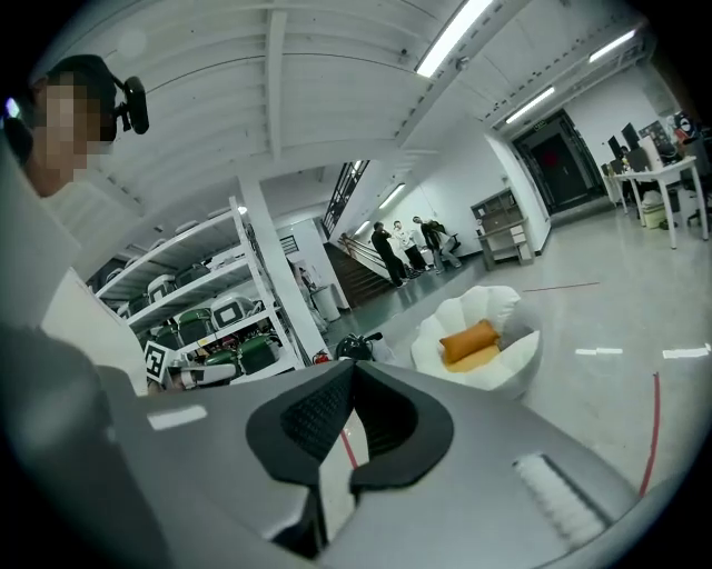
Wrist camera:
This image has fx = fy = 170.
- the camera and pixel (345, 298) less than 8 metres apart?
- yep
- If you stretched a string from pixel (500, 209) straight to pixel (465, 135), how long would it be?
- The distance is about 1.56 metres.
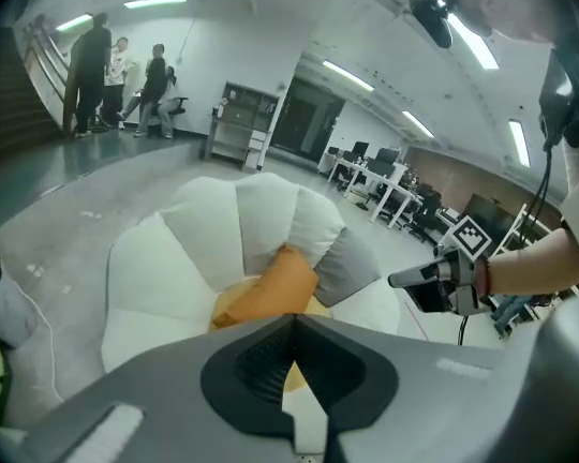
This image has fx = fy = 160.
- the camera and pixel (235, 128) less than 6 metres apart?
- yep
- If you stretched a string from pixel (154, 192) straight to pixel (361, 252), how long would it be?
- The distance is about 1.60 metres.
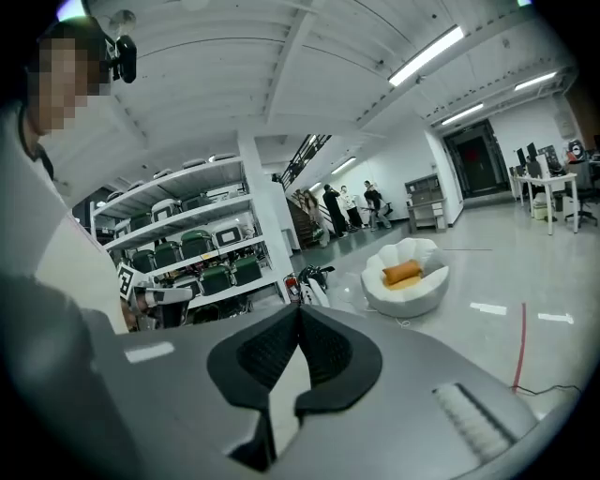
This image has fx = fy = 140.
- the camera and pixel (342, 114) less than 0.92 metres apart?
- nope
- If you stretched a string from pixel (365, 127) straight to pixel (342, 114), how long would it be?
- The distance is about 0.67 metres.
